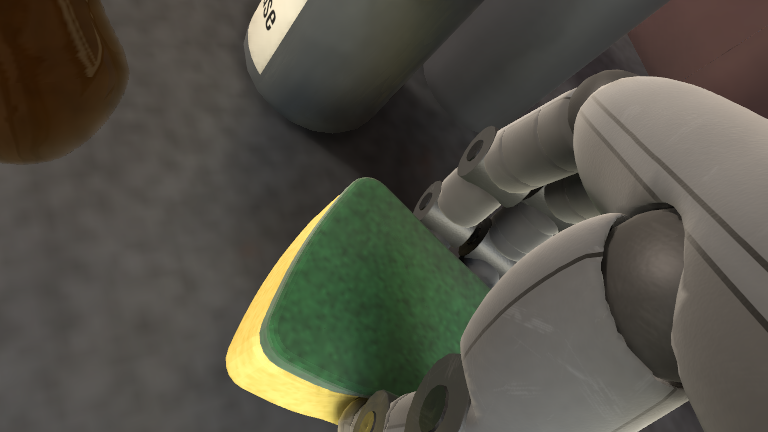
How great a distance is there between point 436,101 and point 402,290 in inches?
6.39

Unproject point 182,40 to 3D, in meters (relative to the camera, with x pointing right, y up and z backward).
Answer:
(-0.080, 0.070, -0.241)

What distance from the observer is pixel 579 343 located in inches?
3.30

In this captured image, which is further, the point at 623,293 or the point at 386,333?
the point at 386,333

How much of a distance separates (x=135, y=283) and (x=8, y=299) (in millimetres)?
34

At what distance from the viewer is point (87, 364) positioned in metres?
0.18

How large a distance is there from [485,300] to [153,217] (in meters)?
0.14

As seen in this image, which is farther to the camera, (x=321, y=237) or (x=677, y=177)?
(x=321, y=237)

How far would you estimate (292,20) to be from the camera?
0.714 ft

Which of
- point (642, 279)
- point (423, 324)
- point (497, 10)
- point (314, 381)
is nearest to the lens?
point (642, 279)

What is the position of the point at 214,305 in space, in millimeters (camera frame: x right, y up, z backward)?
(-57, -30, -203)

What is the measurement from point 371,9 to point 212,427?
0.14 meters

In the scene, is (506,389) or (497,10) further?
(497,10)

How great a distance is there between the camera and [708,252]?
0.07 metres

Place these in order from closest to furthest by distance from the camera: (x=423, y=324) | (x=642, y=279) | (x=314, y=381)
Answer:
(x=642, y=279)
(x=314, y=381)
(x=423, y=324)

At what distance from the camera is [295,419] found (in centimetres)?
20.2

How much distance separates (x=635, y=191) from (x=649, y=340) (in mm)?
24

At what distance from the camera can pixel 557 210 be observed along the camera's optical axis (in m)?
0.17

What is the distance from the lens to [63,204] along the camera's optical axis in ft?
0.63

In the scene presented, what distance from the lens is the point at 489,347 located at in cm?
9.5

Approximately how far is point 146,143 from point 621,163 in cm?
16.9

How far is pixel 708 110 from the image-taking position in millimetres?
95

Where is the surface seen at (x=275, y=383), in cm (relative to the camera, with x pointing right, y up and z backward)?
(-2.8, -4.3, -15.5)
